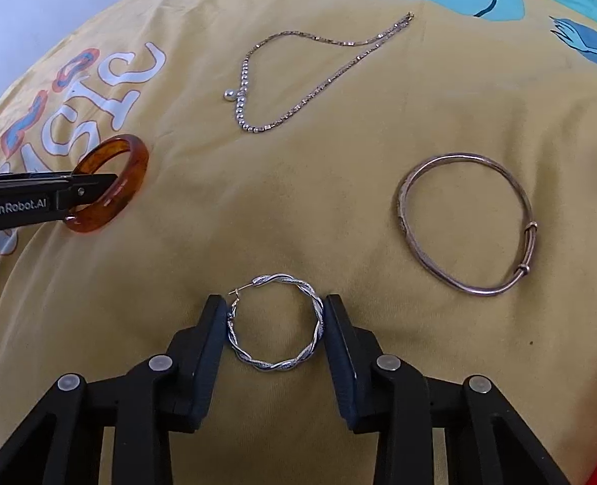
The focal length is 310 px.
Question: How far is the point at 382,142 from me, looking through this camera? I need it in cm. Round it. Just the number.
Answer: 14

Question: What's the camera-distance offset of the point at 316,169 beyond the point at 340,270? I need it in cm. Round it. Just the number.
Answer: 2

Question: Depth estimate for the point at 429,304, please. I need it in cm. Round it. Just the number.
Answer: 11

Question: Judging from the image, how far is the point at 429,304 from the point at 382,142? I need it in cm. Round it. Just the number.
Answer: 8

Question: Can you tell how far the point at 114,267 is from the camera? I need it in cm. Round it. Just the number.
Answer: 13

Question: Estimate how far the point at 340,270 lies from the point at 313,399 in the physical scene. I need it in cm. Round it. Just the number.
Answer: 5

